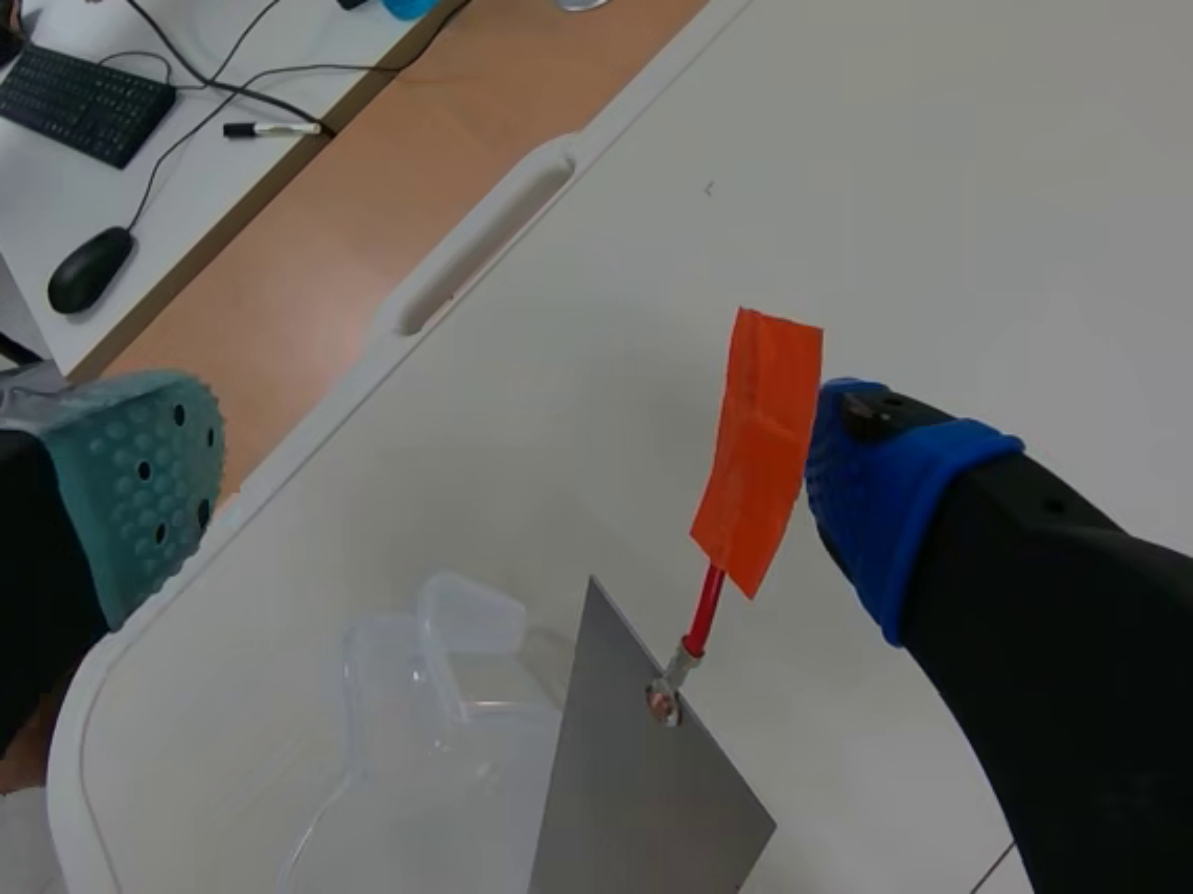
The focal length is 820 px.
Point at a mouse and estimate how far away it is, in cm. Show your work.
Location: (88, 268)
Edge pixels: (55, 310), (123, 228)
Apparent size = sqrt((123 - 55)^2 + (310 - 228)^2) = 107 px
Physical size ≈ 10.7 cm
Distance = focal length * physical size / apparent size = 820 * 10.7 / 107 = 82.0 cm
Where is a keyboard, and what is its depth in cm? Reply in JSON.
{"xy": [84, 105], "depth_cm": 100.7}
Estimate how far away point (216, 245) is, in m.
0.81
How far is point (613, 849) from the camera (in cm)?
14.4
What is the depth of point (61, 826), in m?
0.30
